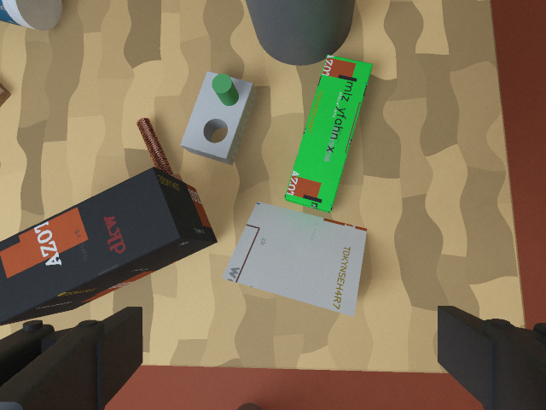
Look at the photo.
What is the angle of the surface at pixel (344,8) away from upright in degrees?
1°
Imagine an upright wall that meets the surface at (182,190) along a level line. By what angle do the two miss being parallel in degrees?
0°
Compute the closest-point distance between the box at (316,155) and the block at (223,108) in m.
0.051 metres
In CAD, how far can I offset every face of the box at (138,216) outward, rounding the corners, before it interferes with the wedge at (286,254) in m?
0.023 metres
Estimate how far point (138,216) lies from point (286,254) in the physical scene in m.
0.106 metres
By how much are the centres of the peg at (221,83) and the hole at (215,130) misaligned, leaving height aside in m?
0.030 metres
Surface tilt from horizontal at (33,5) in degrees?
90°
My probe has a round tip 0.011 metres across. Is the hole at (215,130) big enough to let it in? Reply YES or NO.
YES
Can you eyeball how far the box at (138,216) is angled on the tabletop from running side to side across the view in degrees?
24°
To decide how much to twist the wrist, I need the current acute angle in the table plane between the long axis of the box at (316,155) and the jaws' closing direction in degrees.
73°
